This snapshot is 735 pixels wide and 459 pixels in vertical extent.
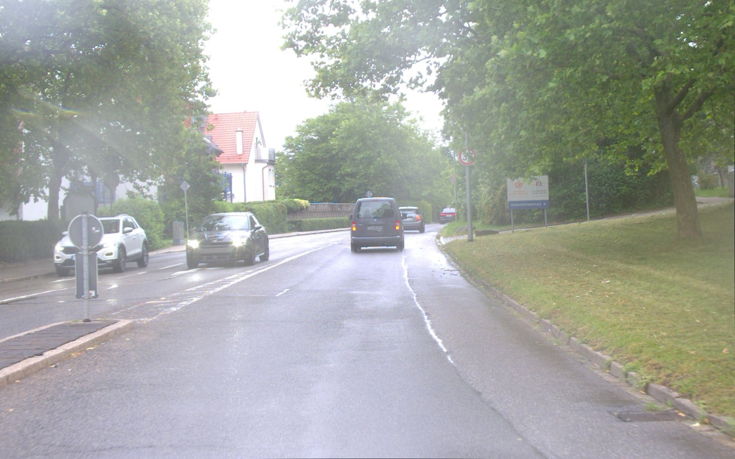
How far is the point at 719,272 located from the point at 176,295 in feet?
30.6

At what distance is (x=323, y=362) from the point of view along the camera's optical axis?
12804 mm

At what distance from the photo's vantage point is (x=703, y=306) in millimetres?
15444

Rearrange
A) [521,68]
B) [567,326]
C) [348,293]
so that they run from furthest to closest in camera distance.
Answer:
[348,293] > [521,68] > [567,326]

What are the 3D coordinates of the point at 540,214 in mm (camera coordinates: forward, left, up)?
(57343, -7673, 473)

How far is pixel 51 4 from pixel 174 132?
7783mm

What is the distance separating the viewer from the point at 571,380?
37.6ft

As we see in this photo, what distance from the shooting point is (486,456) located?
8112 millimetres

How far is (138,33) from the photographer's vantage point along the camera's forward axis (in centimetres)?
3656

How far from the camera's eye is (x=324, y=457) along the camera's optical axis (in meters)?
8.04

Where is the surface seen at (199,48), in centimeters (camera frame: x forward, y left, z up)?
(4170, 526, 556)

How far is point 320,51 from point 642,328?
48.2ft

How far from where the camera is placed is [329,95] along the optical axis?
96.0 feet

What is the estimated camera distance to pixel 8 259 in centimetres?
4002

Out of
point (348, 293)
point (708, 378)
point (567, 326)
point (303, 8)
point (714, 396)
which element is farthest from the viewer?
point (303, 8)

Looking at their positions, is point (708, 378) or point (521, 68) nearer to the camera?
point (708, 378)

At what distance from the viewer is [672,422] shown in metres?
9.35

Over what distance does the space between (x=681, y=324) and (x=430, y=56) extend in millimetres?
16834

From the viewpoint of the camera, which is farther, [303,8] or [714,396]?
[303,8]

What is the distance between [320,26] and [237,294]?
853 cm

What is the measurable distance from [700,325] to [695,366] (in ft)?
9.77

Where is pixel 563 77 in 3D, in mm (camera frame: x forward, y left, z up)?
(22837, -3460, 2556)
